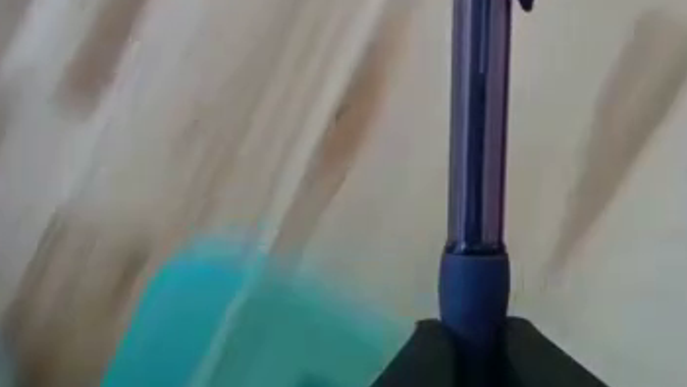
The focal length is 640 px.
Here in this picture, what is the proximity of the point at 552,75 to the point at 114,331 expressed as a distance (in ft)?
0.676

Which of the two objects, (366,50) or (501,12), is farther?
(366,50)

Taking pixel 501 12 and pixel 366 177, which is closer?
pixel 501 12

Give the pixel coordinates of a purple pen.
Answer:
(472, 101)

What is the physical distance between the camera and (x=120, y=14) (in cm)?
28.0

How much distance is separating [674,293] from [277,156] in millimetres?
169

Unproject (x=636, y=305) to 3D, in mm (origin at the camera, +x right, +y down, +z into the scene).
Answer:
(117, 45, 240)

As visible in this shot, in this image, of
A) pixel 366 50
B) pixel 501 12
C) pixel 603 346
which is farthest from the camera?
pixel 366 50

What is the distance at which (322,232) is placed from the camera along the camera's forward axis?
10.24 inches

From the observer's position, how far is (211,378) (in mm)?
261

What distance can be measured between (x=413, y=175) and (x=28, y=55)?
0.167 meters

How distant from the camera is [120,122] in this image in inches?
10.86

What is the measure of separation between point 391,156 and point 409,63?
38mm

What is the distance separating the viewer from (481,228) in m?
0.094

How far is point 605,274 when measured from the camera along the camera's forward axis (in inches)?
9.57

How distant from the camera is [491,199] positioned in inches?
3.71

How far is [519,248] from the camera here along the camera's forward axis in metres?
0.249

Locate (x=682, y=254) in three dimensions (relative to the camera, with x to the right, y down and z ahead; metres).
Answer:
(0.136, 0.024, 0.240)
